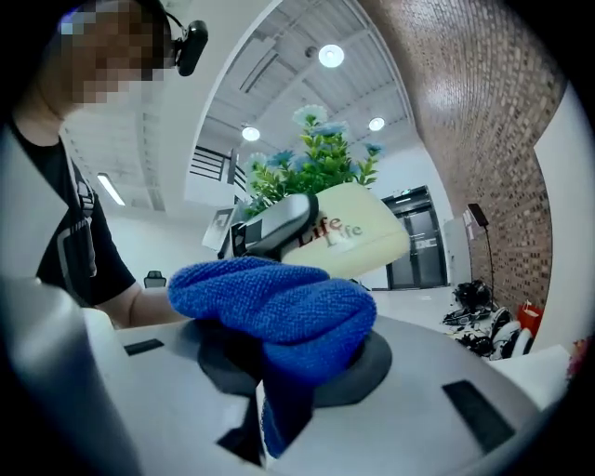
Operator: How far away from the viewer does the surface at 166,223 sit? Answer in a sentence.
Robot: Relative to the camera, the surface at 166,223 sits at a depth of 116.6 in.
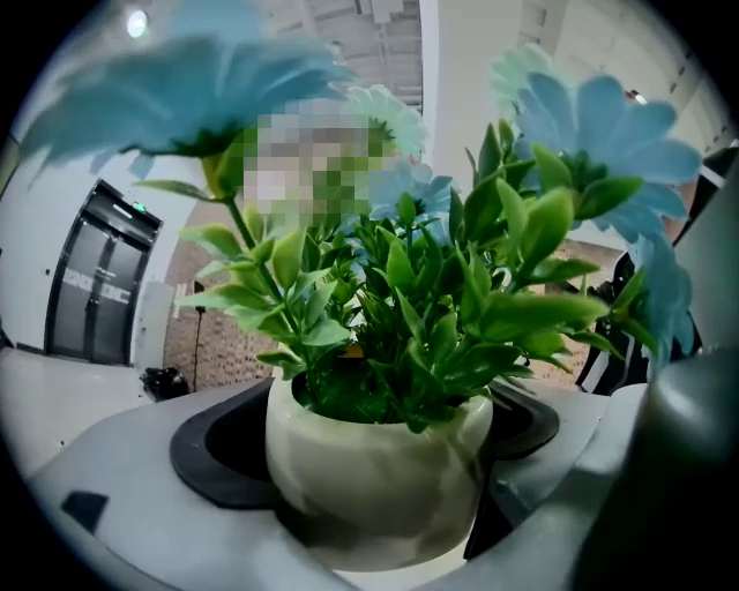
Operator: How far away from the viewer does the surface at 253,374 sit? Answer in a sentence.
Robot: Relative to the camera, the surface at 253,374 sits at a depth of 65.0 in.
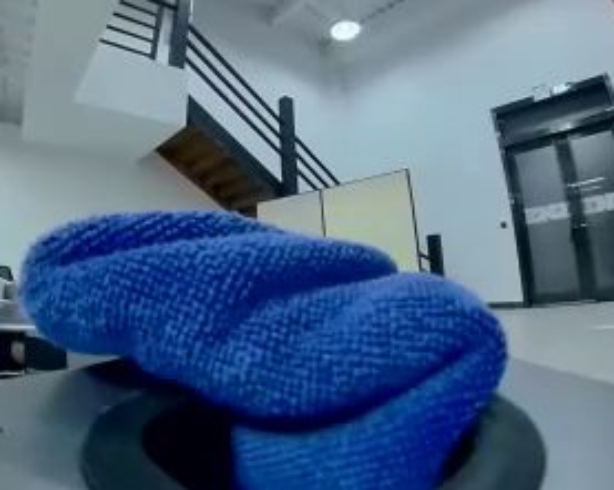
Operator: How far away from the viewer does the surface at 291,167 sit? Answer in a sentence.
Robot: Relative to the camera, the surface at 291,167 sits at a depth of 170.2 in.
